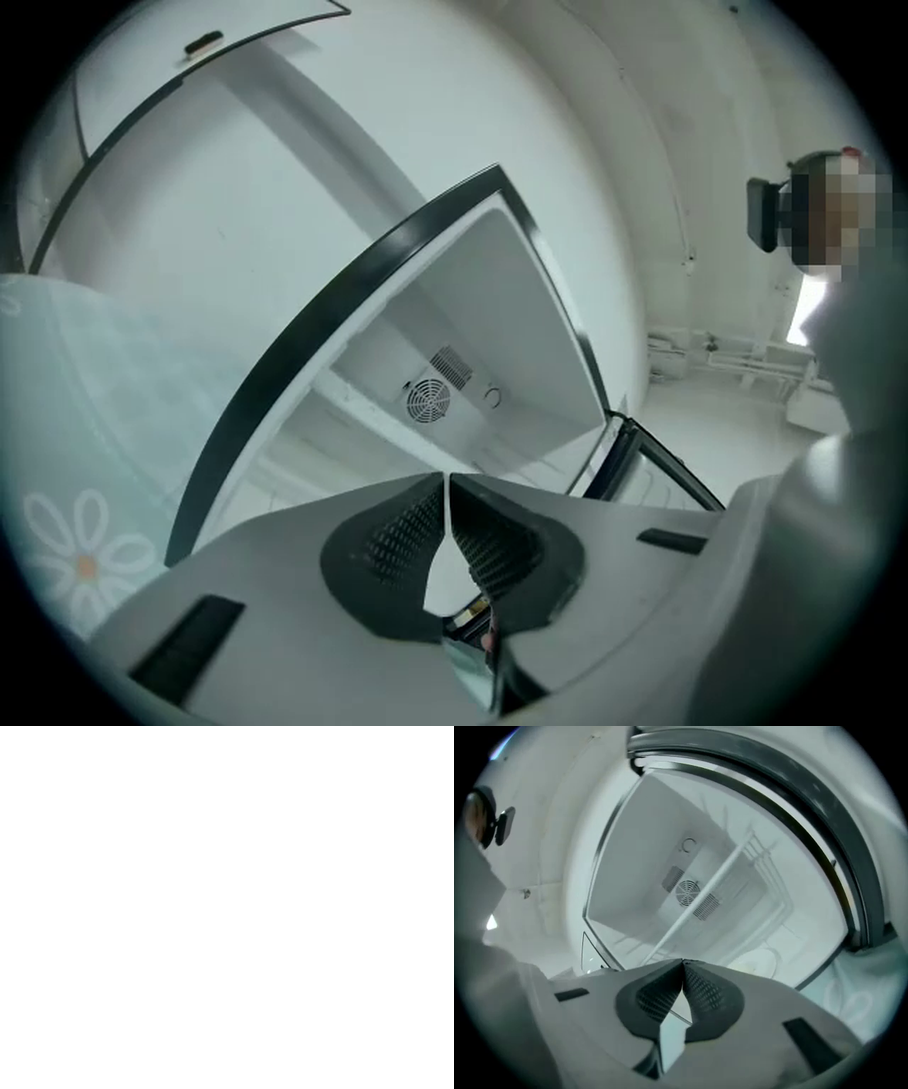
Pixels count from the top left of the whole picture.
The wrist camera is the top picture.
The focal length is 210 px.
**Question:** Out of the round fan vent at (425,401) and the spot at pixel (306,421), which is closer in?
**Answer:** spot at pixel (306,421)

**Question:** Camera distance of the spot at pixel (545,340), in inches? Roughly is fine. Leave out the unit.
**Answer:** 10

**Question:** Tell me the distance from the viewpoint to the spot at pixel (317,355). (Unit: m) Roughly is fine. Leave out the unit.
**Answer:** 0.11

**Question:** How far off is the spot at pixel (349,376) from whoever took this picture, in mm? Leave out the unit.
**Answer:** 300

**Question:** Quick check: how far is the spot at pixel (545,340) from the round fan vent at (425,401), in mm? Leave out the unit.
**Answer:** 216

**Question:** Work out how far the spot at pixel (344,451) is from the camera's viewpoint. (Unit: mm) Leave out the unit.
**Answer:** 311

